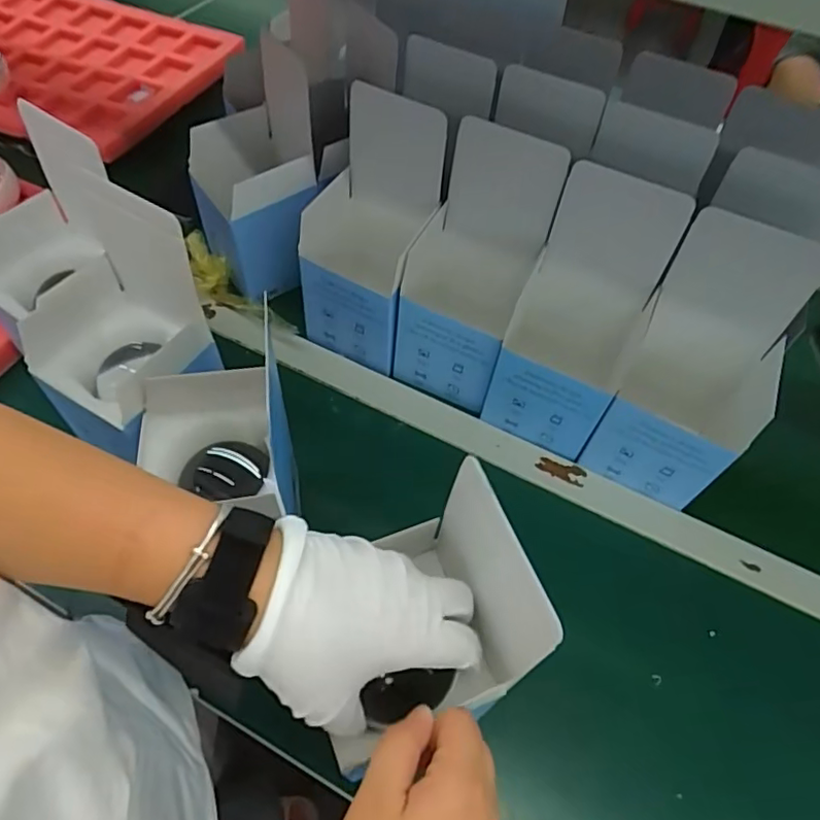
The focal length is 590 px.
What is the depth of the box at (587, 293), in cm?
53.2
